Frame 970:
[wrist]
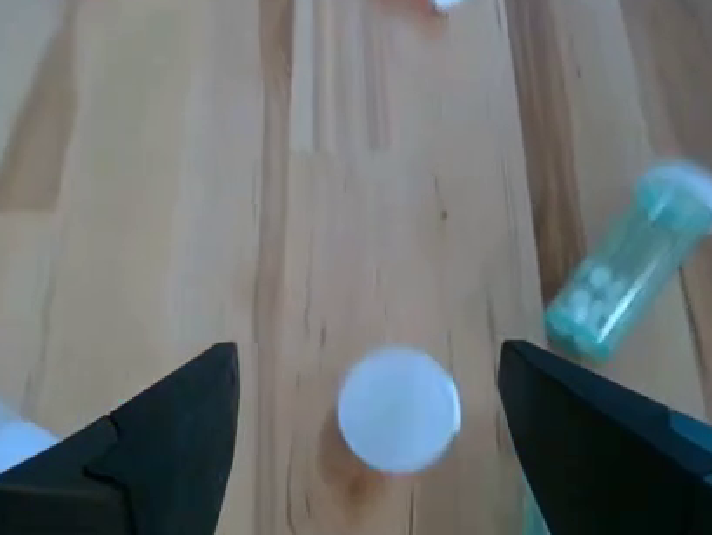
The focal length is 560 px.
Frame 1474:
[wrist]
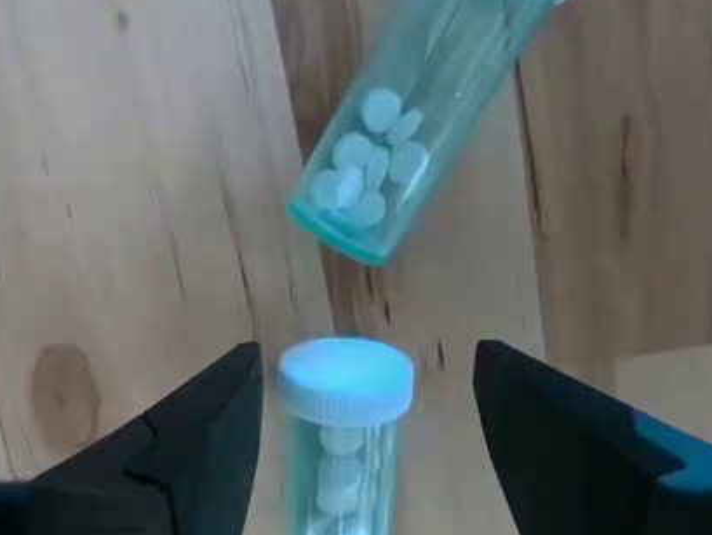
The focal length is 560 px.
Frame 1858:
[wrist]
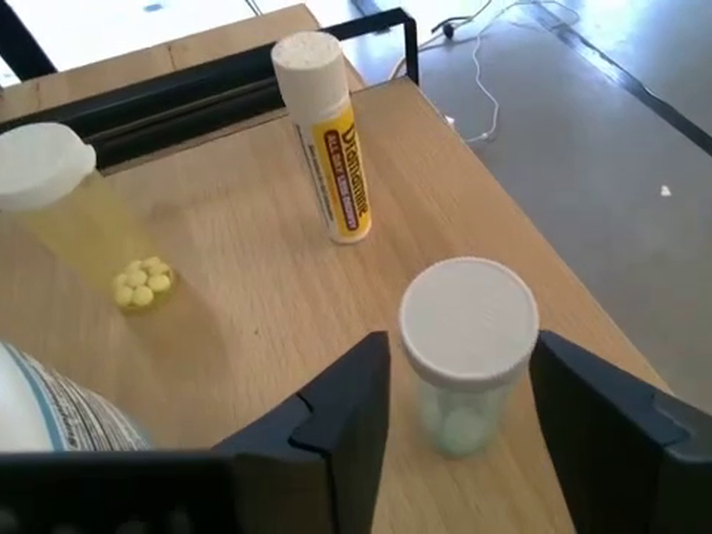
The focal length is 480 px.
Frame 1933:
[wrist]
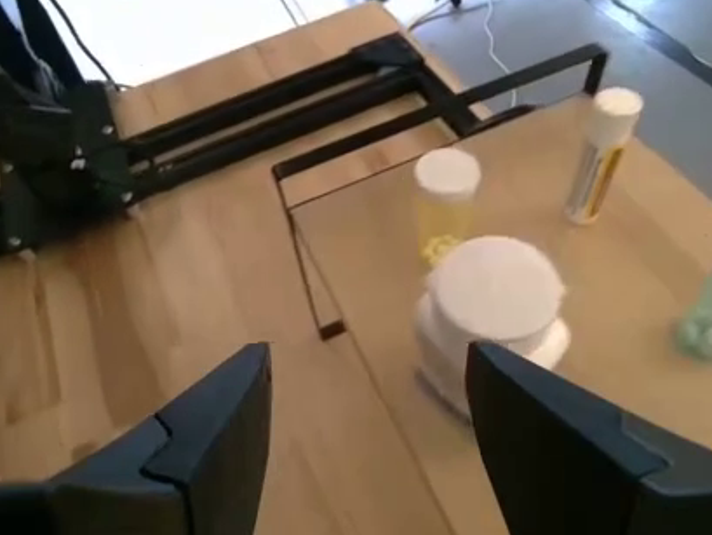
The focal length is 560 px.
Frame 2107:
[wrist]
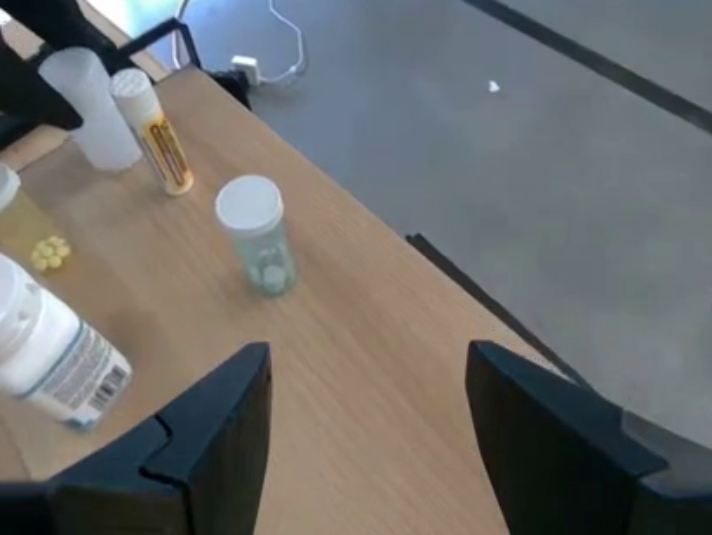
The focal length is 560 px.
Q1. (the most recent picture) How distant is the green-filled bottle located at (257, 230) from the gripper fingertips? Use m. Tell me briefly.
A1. Something like 0.122 m.

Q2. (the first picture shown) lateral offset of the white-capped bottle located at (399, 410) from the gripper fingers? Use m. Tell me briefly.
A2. Roughly 0.006 m to the right.

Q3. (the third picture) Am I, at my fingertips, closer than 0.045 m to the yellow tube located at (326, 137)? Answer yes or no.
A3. no

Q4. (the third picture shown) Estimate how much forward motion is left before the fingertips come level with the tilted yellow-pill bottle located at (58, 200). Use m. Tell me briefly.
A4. About 0.023 m.

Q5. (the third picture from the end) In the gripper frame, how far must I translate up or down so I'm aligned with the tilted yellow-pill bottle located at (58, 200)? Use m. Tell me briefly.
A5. 0.029 m up.

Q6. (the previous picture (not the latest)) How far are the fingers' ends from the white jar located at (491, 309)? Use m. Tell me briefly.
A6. The white jar located at (491, 309) is 0.078 m away.

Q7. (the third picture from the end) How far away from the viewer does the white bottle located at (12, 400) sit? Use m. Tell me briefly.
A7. Roughly 0.081 m.

